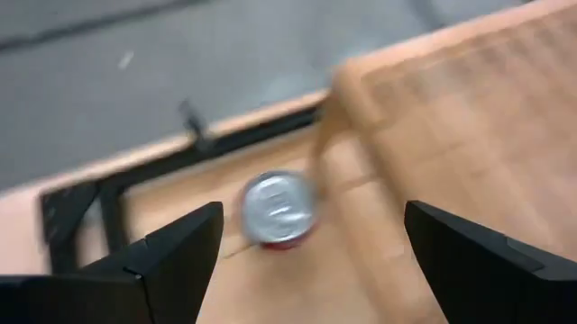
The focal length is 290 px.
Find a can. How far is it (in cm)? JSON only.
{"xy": [279, 209], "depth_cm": 21.4}
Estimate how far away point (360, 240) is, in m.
0.33
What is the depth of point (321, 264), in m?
0.32
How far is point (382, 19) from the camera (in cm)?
158.6
